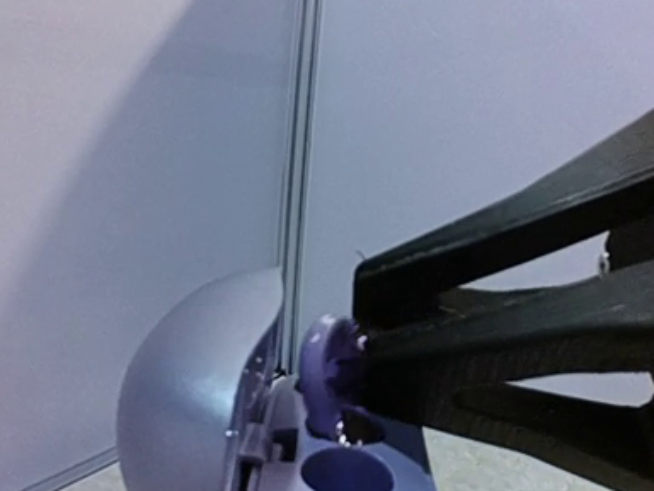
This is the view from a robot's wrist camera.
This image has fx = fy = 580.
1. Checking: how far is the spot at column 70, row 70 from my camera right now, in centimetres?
56.0 centimetres
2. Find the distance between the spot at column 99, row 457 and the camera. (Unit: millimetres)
674 millimetres
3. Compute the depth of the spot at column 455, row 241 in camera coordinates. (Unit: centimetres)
9.2 centimetres
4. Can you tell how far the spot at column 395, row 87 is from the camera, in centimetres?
85.1 centimetres
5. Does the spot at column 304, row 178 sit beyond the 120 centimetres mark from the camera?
no
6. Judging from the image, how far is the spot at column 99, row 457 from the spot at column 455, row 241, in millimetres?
715 millimetres
